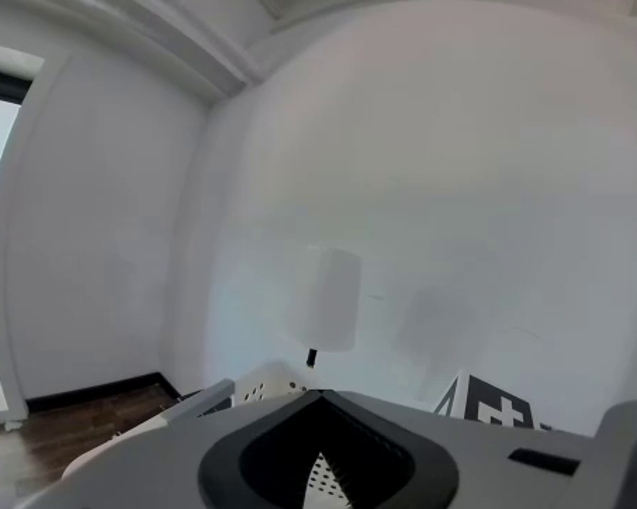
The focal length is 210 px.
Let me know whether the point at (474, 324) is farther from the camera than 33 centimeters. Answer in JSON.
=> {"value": true}
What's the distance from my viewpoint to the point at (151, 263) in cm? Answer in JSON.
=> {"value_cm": 111.1}
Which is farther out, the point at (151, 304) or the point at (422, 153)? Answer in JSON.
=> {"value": "point at (151, 304)"}
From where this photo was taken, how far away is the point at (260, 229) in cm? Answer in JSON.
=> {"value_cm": 84.8}
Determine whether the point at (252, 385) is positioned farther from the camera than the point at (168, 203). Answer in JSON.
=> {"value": false}
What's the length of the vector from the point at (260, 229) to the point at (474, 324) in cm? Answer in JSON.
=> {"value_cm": 80.1}
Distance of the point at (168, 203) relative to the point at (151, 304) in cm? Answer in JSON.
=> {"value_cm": 64.9}
